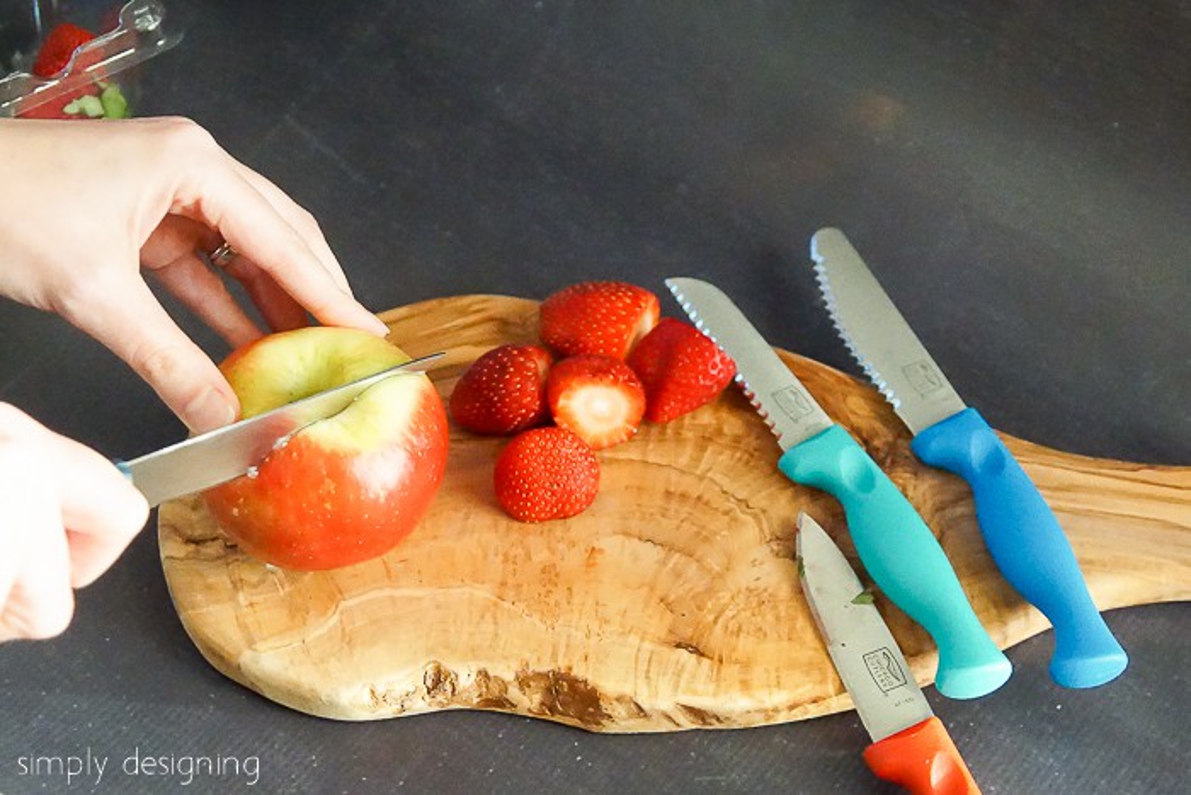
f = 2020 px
The real-world length of the red strawberry seen at <598, 317> comes to approximately 1.6in.
The real-world width of the red apple seen at <332, 455> is close to 2.9in.
Going straight from the red strawberry seen at <598, 317> to the red apple seen at <332, 455> covers 4.7in.
